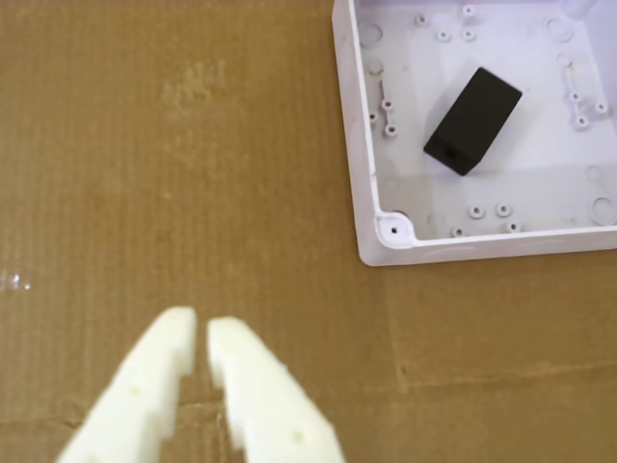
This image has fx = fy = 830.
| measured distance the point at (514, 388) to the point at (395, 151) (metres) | 0.092 |
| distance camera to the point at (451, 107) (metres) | 0.294 |
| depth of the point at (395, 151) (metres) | 0.299 |
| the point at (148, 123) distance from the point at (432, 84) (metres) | 0.106 |
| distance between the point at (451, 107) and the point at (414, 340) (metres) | 0.084 |
